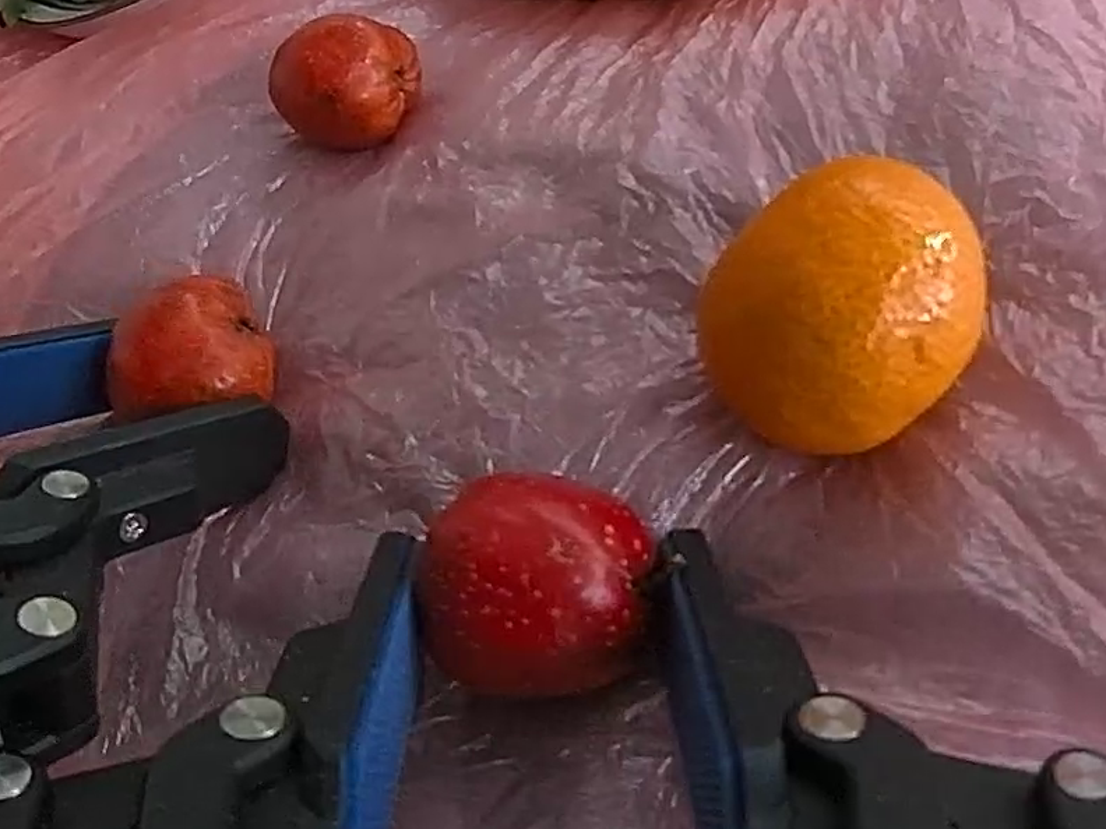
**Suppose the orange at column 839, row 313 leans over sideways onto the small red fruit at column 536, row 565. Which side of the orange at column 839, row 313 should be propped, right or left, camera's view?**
Left

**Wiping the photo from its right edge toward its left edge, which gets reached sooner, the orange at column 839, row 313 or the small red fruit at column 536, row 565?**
The orange

